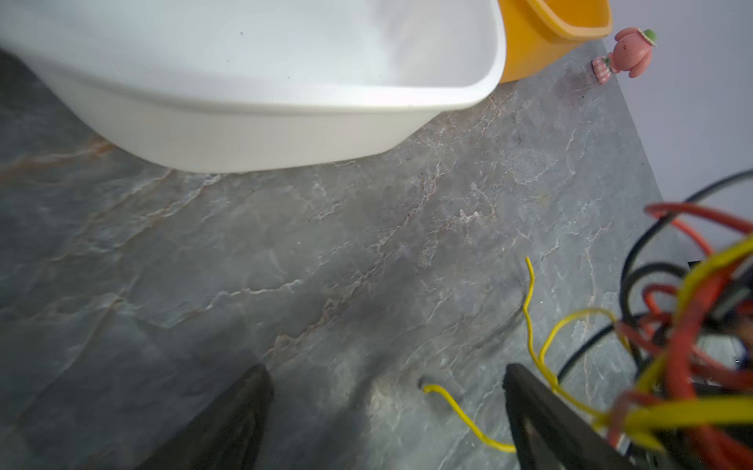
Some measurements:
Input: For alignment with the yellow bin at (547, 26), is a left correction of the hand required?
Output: Nope
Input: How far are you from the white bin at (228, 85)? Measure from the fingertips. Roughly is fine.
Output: 9 centimetres
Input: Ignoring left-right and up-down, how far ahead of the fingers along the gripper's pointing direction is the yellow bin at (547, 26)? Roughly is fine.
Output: 12 centimetres
